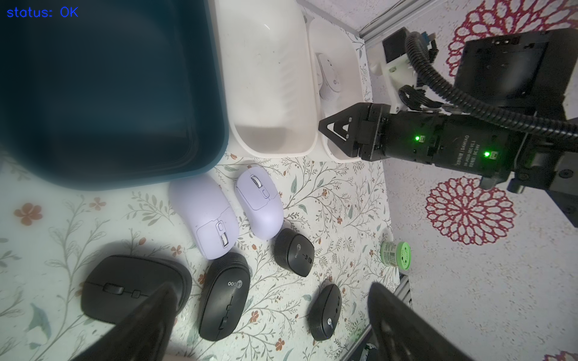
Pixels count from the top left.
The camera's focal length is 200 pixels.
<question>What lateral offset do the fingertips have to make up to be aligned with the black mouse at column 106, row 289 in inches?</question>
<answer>Left: 6.1 inches.</answer>
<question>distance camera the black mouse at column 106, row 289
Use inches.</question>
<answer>7.3 inches.</answer>
